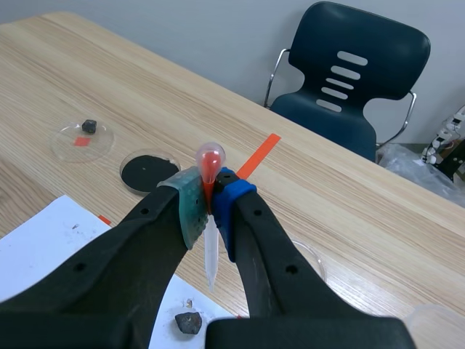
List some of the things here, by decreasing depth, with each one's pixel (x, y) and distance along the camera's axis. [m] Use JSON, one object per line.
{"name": "clear plastic bag", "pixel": [397, 158], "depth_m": 1.562}
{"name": "dark blue chair", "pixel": [347, 57], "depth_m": 1.009}
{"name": "red tape strip", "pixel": [261, 153], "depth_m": 0.507}
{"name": "black rock", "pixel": [89, 126], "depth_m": 0.457}
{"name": "petri dish", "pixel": [70, 143], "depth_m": 0.446}
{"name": "petri dish", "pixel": [141, 171], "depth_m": 0.433}
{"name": "petri dish", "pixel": [310, 254], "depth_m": 0.394}
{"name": "petri dish", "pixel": [430, 326], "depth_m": 0.359}
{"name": "white paper sheet", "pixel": [50, 237], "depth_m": 0.345}
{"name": "black rock", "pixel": [187, 323], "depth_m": 0.296}

